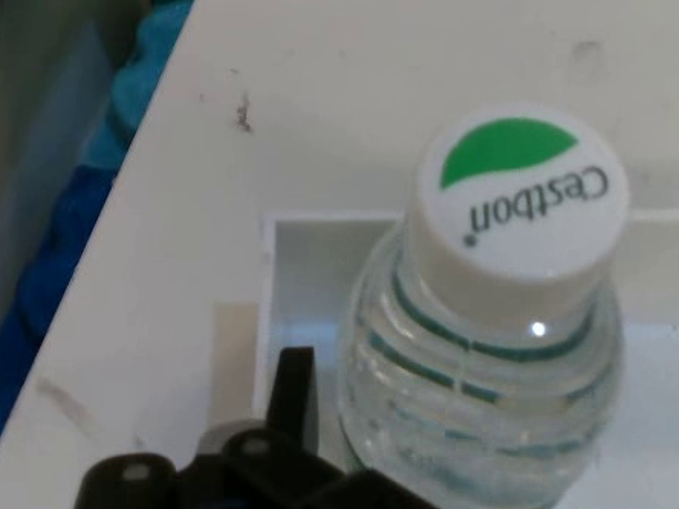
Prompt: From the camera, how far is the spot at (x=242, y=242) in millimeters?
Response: 344

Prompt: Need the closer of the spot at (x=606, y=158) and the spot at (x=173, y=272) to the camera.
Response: spot at (x=606, y=158)

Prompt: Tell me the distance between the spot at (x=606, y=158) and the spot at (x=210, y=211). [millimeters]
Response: 234

